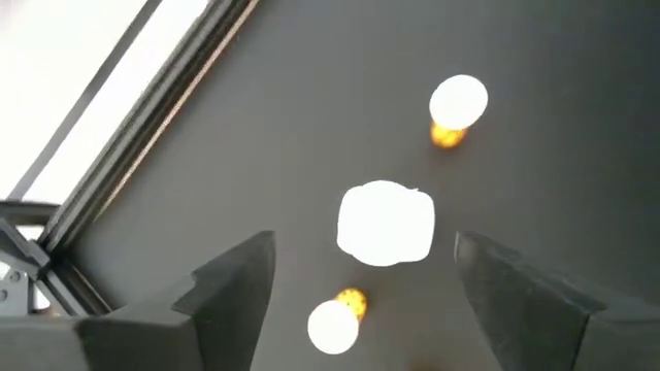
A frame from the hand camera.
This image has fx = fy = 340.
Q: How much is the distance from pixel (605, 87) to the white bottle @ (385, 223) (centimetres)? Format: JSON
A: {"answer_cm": 18.5}
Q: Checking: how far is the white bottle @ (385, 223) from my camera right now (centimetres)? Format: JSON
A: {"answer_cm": 15.7}
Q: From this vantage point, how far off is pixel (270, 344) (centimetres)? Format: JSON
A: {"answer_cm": 24.6}
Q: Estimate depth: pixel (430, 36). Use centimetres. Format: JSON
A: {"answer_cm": 24.7}
